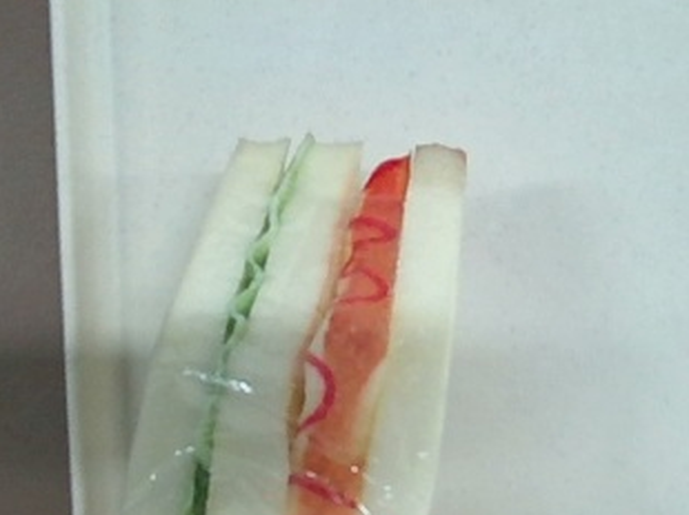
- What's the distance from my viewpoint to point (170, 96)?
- Approx. 0.220 m.
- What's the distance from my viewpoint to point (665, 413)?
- Approx. 0.210 m.
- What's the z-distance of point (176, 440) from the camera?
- Approx. 0.137 m.
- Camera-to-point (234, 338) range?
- Approx. 0.147 m.
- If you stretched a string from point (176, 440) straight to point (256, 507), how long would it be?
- Approx. 0.019 m.
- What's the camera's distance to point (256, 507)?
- Approx. 0.127 m.
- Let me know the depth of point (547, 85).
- Approx. 0.213 m.
